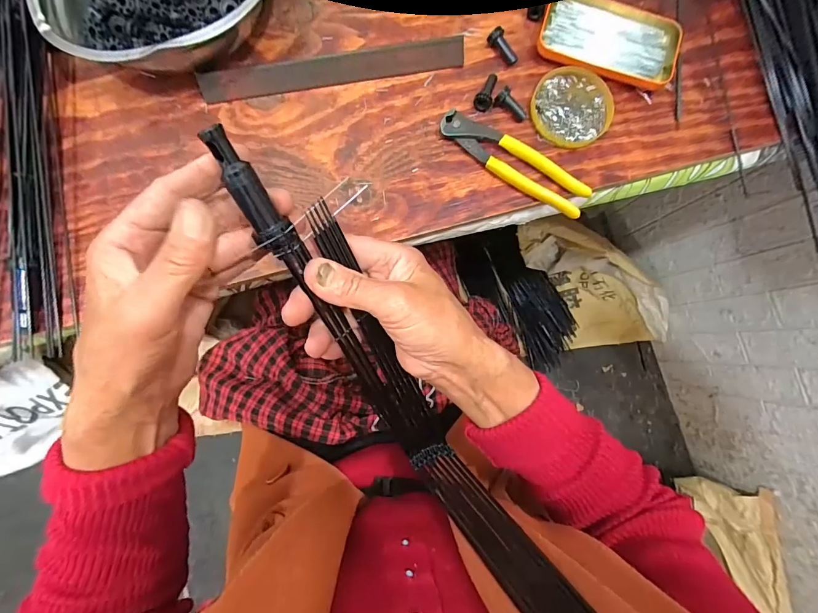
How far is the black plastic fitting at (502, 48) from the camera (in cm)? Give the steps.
Edges: (493, 29), (512, 66)
Actual size across the line of sight: about 4.4 cm
Size in pixels = sqrt((512 - 493)^2 + (66 - 29)^2) = 42 px
Focal length: about 390 px
Distance from the camera = focal length * actual size / size in pixels = 390 * 4.4 / 42 = 40.9 cm
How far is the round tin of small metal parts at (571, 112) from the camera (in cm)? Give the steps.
Edges: (529, 107), (615, 107)
Actual size across the line of sight: about 8.9 cm
Size in pixels = 615 - 529 = 86 px
Distance from the camera = focal length * actual size / size in pixels = 390 * 8.9 / 86 = 40.4 cm
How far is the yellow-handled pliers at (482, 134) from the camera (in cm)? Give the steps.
Edges: (439, 125), (580, 212)
Actual size across the line of sight: about 16.8 cm
Size in pixels = sqrt((580 - 439)^2 + (212 - 125)^2) = 166 px
Distance from the camera = focal length * actual size / size in pixels = 390 * 16.8 / 166 = 39.5 cm
